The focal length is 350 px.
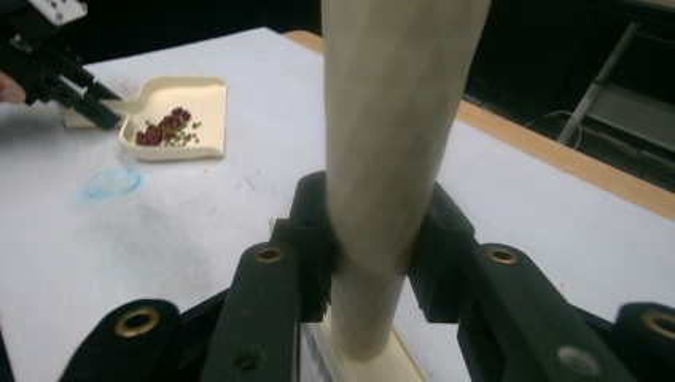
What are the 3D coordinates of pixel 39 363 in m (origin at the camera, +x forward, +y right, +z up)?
(0.214, -0.185, -0.108)

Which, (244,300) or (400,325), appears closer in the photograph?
(244,300)

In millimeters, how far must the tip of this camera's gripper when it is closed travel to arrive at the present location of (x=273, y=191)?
243

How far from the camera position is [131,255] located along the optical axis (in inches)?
10.91

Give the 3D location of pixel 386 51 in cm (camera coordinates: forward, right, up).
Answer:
(5.2, 0.7, 2.1)

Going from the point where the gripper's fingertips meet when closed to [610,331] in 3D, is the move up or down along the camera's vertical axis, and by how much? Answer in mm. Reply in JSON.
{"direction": "down", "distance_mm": 19}

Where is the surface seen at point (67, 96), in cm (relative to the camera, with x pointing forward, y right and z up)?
(35.3, -27.7, 9.7)

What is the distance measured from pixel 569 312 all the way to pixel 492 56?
80.36 inches

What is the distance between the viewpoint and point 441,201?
0.088m

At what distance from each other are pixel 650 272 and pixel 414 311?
0.221 m

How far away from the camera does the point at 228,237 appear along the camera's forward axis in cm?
29.7

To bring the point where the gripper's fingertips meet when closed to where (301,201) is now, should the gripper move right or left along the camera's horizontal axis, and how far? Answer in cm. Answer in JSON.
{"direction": "left", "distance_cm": 1.8}

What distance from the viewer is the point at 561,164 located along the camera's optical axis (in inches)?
17.46

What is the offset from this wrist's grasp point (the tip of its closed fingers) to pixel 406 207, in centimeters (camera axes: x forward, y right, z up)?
(-3.7, 0.6, 0.3)

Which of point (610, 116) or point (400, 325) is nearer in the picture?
point (400, 325)

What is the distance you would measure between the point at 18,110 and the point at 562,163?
2.229ft

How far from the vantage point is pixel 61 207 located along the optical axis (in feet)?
1.012

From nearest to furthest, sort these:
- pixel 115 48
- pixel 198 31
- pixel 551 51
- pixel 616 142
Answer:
1. pixel 115 48
2. pixel 198 31
3. pixel 551 51
4. pixel 616 142

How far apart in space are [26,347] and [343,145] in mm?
274

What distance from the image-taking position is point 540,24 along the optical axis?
1.524 m

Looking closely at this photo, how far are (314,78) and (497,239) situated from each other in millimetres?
363

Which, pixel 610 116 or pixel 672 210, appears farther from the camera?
pixel 610 116

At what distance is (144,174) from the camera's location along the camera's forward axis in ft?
1.146

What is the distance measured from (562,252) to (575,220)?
54mm

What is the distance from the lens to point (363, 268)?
8.8 centimetres

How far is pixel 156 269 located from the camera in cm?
26.9

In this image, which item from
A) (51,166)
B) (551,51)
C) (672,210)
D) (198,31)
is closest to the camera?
(51,166)
